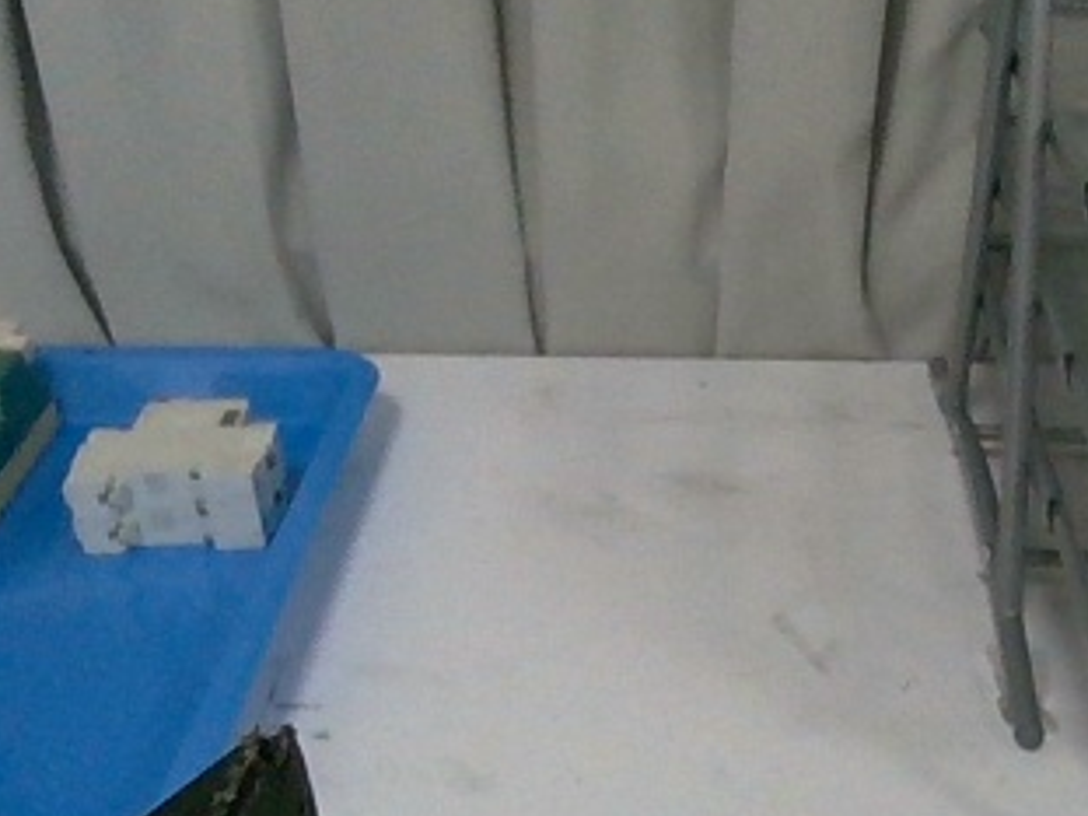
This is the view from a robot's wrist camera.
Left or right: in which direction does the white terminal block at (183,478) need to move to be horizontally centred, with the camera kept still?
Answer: right
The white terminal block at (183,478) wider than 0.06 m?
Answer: Yep
